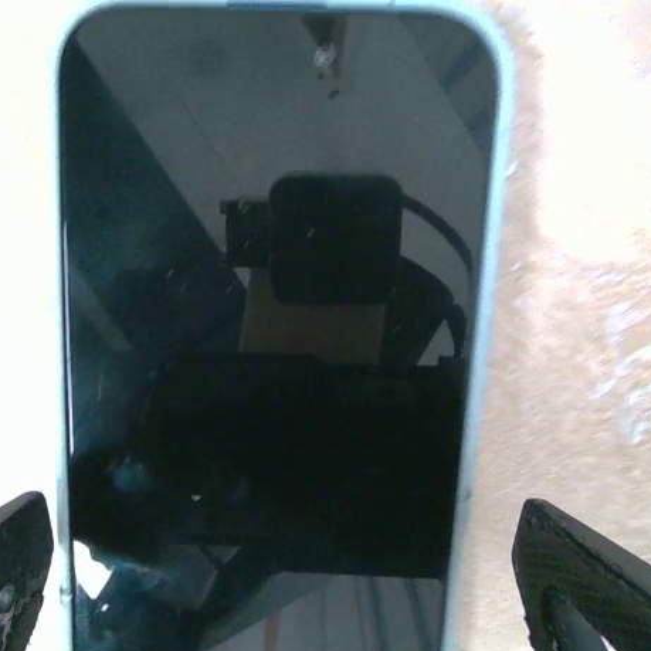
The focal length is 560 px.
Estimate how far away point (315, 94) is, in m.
0.086
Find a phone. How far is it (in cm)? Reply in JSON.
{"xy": [284, 173], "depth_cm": 8.8}
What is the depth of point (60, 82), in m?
0.086
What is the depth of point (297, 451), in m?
0.090
